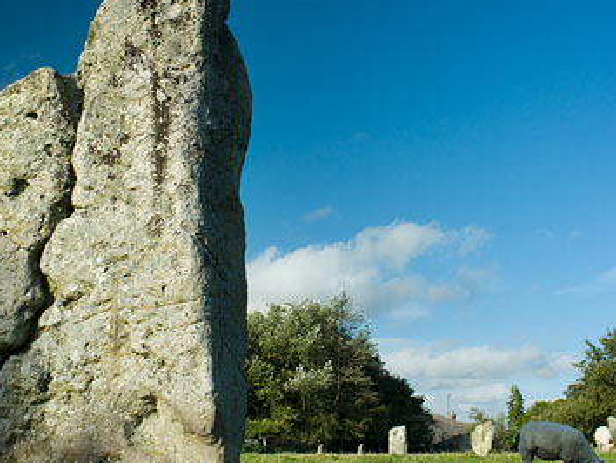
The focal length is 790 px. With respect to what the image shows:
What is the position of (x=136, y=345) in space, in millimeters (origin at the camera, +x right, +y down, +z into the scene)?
(-2329, 1542, 10903)

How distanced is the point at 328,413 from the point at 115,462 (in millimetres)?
36634

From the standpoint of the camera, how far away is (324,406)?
153ft

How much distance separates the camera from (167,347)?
34.9 ft

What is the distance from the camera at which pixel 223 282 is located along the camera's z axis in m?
11.2

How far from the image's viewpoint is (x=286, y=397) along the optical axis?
46.7 m

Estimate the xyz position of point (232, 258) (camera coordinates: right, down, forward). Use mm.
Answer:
(-1105, 386, 11630)

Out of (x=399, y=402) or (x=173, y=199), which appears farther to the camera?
(x=399, y=402)

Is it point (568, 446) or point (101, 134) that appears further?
point (568, 446)

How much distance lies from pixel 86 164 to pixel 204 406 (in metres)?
4.09

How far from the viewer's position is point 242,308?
465 inches

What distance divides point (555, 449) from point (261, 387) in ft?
92.2

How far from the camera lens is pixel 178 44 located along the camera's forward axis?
460 inches

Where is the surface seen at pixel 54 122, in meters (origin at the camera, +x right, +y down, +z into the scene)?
(-3.84, -1.66, 12.07)

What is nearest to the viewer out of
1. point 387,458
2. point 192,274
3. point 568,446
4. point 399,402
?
point 192,274

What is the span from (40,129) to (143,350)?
3.84 metres

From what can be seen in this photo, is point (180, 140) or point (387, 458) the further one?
point (387, 458)

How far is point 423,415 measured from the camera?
57.4 meters

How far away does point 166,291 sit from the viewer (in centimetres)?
1077

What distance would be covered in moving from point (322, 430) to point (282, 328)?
21.3 ft

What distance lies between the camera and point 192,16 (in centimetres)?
1176

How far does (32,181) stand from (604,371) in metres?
51.4

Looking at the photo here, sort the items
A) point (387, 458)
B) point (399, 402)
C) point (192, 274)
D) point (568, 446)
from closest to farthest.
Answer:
point (192, 274), point (568, 446), point (387, 458), point (399, 402)
